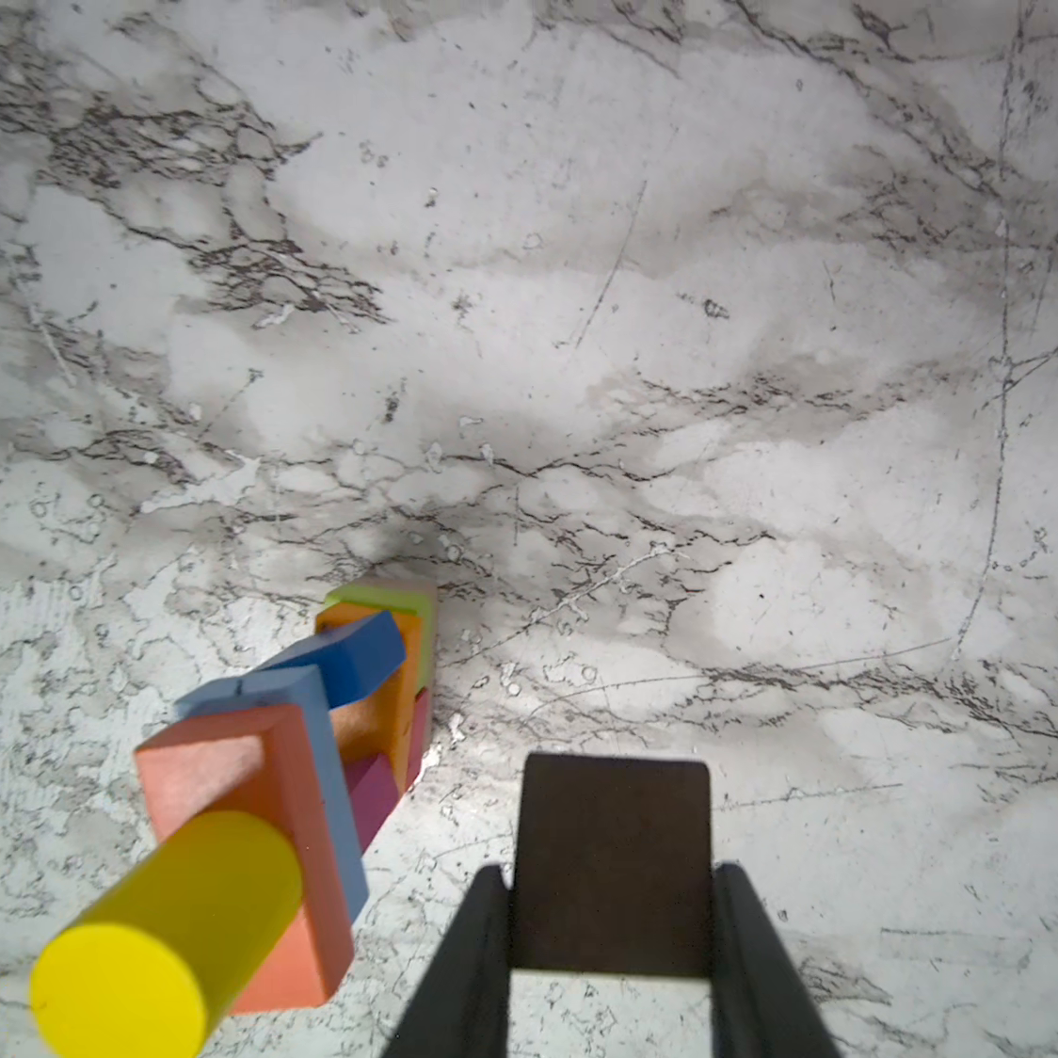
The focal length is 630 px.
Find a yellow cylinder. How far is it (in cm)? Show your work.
Pixel: (142, 974)
Edge pixels: (103, 896), (238, 993)
Apparent size = √((238 - 103)² + (993 - 896)²) = 166 px
Real size ≈ 2.7 cm
Depth = focal length × real size / apparent size = 630 × 2.7 / 166 = 10.2 cm
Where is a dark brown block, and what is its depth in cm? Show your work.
Pixel: (613, 833)
Edge pixels: (516, 860), (710, 870)
Apparent size = √((710 - 516)² + (870 - 860)²) = 194 px
Real size ≈ 2.9 cm
Depth = focal length × real size / apparent size = 630 × 2.9 / 194 = 9.4 cm
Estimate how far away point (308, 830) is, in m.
0.137
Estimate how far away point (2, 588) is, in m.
0.237
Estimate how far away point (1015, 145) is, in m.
0.199
